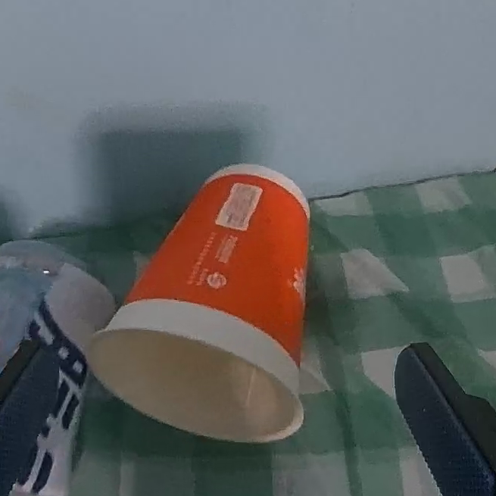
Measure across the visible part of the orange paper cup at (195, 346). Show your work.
Real span ≈ 11.2 cm
Edges: (193, 432), (201, 187)
Span in the image = √((201 − 193)² + (432 − 187)²) = 245 px
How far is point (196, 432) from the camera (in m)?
0.196
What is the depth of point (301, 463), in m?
0.183
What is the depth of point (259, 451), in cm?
18.9
